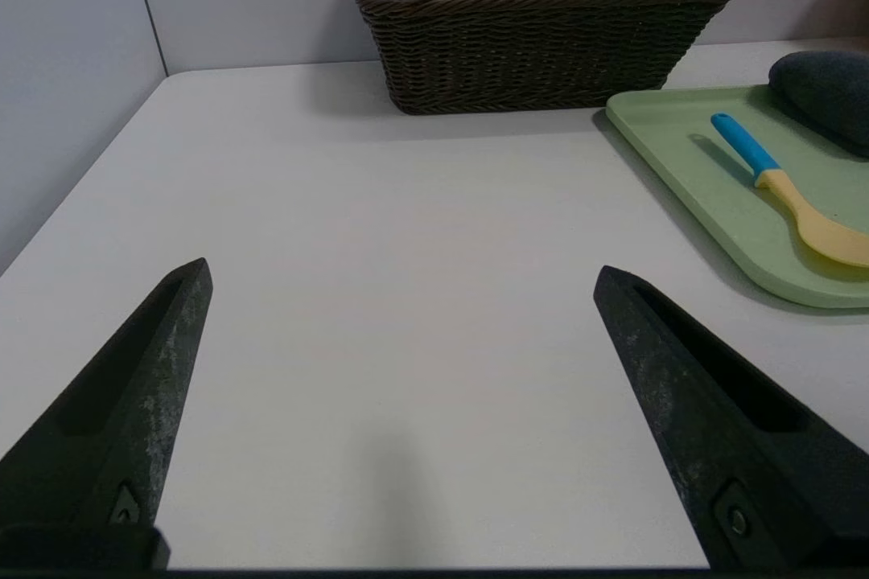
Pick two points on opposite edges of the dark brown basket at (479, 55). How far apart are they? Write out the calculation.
Physical size ~ 24.2 cm
Opposite edges: (380, 57), (681, 57)
Size in pixels = 681 - 380 = 301 px
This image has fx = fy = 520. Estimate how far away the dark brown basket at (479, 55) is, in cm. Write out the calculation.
Depth = focal length * physical size / size in pixels = 520 * 24.2 / 301 = 41.8 cm
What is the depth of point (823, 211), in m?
0.315
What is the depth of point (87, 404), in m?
0.079
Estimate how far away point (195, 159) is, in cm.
41.9
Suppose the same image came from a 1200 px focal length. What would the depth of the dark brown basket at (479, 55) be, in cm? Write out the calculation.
Depth = focal length * physical size / size in pixels = 1200 * 24.2 / 301 = 96.5 cm
